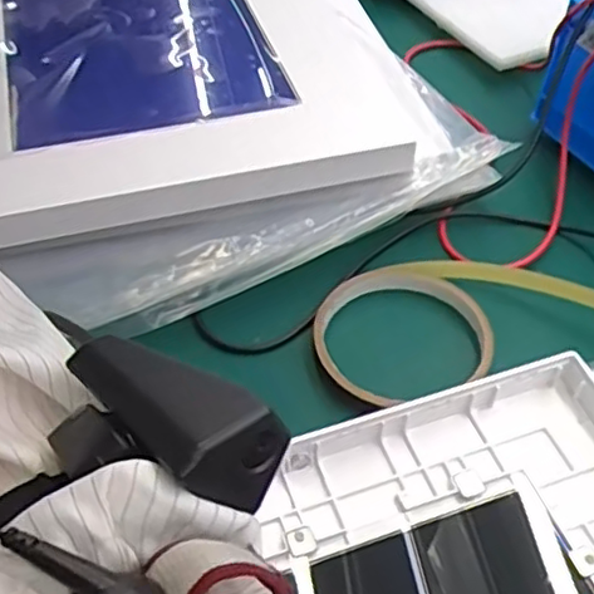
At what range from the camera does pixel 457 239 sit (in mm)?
427

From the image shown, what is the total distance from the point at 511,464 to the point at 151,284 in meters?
0.184

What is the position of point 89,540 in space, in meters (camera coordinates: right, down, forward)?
(-0.048, 0.057, 0.176)

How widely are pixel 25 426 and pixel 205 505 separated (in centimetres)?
6.8

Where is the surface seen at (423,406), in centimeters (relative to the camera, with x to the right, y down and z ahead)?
(5.2, 4.5, 30.9)

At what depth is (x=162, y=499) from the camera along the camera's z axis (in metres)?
0.183

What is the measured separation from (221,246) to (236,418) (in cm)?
18.8

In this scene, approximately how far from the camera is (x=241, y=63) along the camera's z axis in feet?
1.455

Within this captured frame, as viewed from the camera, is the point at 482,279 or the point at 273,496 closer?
the point at 273,496

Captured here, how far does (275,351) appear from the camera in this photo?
1.203 ft

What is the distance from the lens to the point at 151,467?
18.8 cm

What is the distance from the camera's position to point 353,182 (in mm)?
402

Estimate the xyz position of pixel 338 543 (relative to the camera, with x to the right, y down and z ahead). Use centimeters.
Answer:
(1.5, 9.2, 28.4)

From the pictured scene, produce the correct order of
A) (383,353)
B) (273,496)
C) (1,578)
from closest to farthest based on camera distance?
(1,578)
(273,496)
(383,353)

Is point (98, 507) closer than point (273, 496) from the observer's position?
Yes

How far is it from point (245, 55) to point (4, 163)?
0.153m

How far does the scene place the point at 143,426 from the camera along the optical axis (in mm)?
199

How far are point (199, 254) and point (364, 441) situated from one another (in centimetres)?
12.5

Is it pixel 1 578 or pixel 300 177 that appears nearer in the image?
pixel 1 578

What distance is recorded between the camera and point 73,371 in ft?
0.759

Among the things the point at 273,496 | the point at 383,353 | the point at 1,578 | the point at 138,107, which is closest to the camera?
the point at 1,578

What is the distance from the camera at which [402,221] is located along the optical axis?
41.0cm

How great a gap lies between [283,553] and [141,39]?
1.081ft
